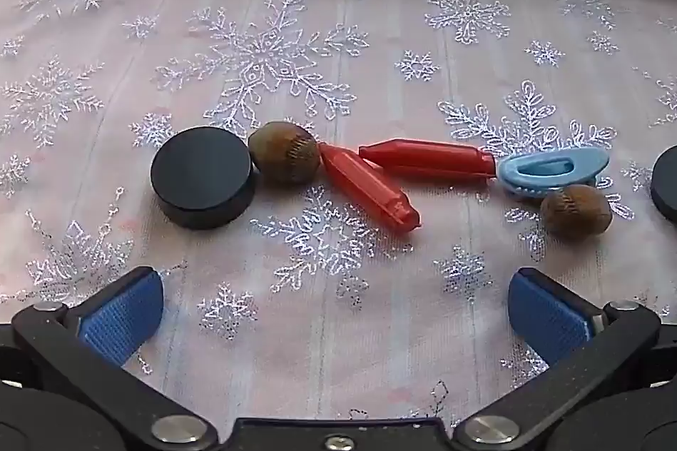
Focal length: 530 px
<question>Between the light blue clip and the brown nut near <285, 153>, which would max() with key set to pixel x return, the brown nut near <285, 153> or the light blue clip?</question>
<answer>the light blue clip</answer>
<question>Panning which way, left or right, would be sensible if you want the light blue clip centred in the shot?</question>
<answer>right</answer>
